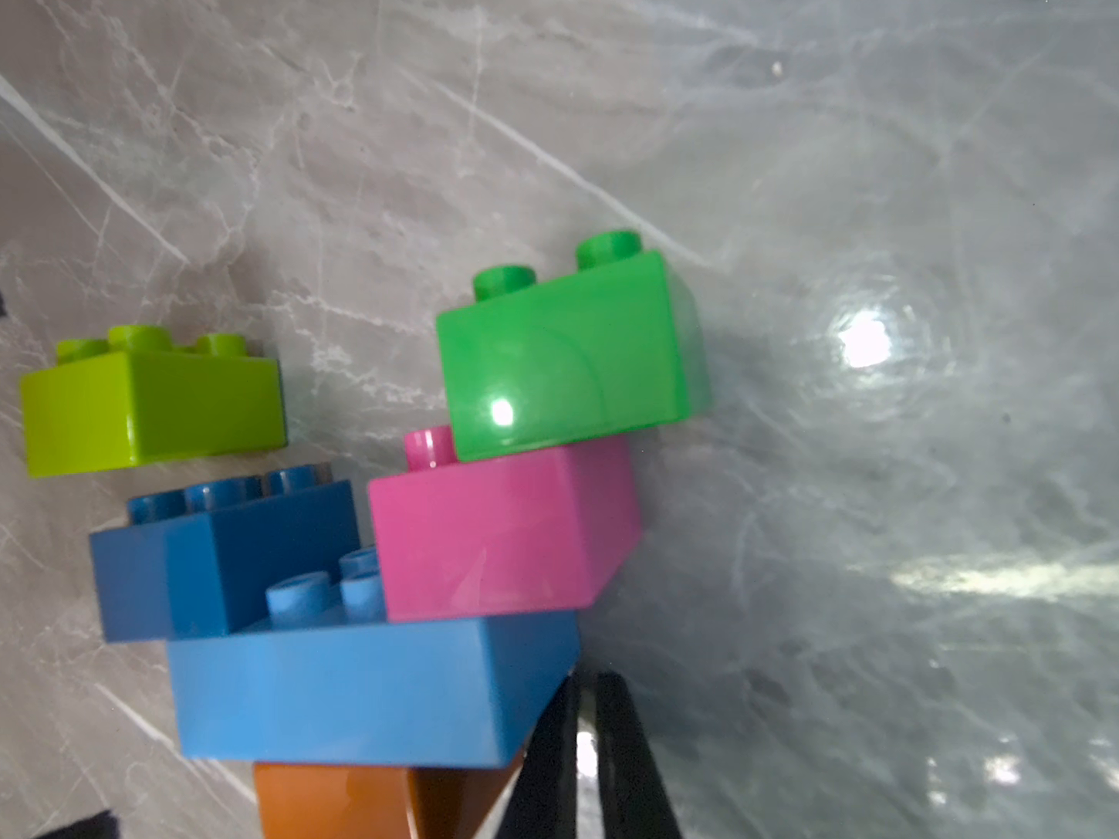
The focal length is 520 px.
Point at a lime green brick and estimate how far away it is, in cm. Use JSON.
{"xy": [138, 400], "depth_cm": 9.5}
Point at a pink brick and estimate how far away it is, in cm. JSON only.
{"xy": [508, 535], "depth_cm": 6.8}
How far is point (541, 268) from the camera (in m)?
0.100
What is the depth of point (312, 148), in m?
0.116
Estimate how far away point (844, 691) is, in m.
0.085
